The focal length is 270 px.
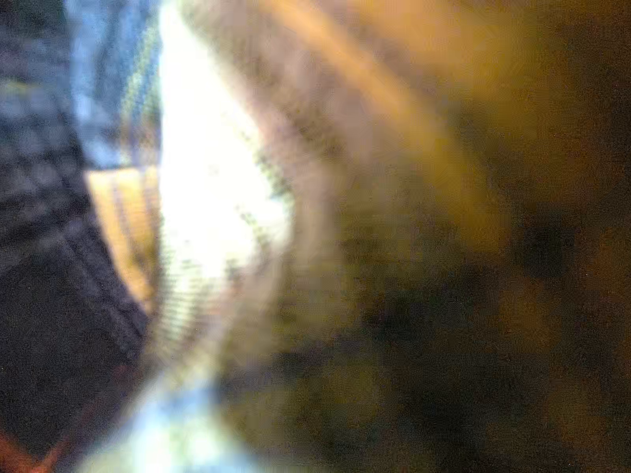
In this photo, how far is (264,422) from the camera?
4.0 centimetres

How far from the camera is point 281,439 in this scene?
4.6 cm

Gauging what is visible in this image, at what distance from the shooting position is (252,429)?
38mm

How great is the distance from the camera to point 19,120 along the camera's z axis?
49 millimetres

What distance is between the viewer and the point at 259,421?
0.038 metres

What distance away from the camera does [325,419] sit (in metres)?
0.035

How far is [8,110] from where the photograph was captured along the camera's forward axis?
0.162 feet

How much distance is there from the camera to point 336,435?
0.145ft

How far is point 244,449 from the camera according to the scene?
0.043 metres
